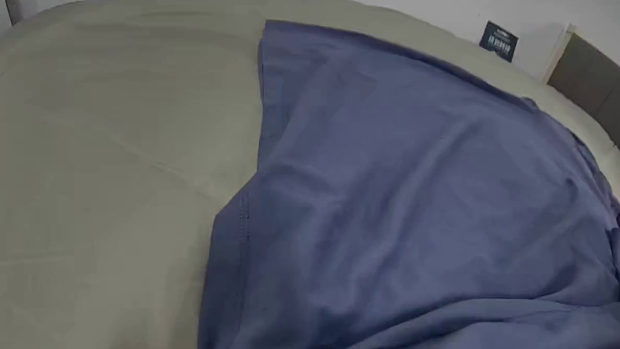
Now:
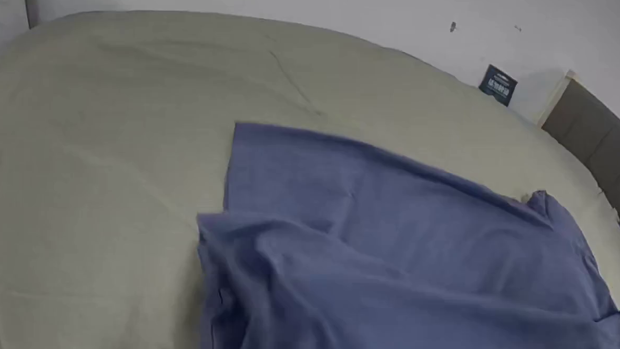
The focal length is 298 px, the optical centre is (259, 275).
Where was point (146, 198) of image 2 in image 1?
[111, 152]
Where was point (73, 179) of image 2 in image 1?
[42, 149]
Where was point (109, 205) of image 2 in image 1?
[75, 165]
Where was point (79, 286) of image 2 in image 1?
[44, 249]
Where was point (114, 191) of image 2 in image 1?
[81, 152]
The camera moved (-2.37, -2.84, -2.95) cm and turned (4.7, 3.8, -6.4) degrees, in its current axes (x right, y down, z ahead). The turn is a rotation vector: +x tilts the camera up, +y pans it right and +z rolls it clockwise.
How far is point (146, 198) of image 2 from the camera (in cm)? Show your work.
Same point in image 1: (111, 152)
Lens distortion: too large to triangulate
Estimated depth ≈ 23.0 cm
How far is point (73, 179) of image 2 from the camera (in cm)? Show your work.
Same point in image 1: (42, 149)
Lens distortion: too large to triangulate
Estimated depth ≈ 23.0 cm
